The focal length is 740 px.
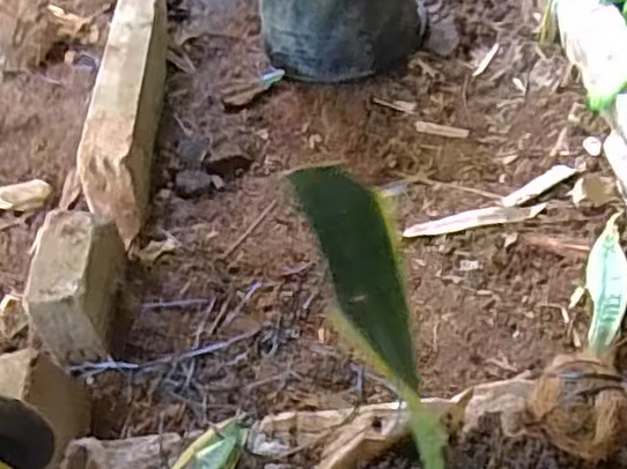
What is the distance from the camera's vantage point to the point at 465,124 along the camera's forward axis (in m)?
1.328

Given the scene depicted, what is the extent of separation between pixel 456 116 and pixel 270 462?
2.443 ft

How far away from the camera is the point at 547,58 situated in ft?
4.415

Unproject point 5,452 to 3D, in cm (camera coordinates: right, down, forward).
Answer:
(-29.4, 20.9, 71.2)

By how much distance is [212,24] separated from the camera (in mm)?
1600

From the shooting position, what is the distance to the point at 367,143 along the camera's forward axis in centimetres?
129.8

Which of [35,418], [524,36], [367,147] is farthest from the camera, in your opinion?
[524,36]

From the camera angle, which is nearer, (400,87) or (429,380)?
(429,380)

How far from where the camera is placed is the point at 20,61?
1.576m

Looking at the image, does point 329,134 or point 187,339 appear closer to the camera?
point 187,339

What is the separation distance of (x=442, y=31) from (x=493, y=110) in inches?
9.94

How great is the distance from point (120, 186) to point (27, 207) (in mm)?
230

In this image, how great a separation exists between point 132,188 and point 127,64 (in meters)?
0.262

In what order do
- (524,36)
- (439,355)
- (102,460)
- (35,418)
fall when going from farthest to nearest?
(524,36) > (439,355) > (102,460) > (35,418)

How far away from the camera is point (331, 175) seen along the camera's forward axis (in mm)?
386

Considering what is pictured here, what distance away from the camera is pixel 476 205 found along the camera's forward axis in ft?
3.801

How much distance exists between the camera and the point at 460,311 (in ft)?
3.336

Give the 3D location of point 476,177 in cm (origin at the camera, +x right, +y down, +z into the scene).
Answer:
(26.8, -9.4, 121.3)

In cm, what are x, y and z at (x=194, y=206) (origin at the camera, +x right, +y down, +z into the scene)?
(-19.3, -4.6, 122.6)

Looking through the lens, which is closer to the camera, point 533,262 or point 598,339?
point 598,339

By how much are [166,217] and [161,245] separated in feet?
0.210

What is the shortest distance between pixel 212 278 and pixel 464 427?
436 millimetres

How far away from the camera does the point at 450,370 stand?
0.949m
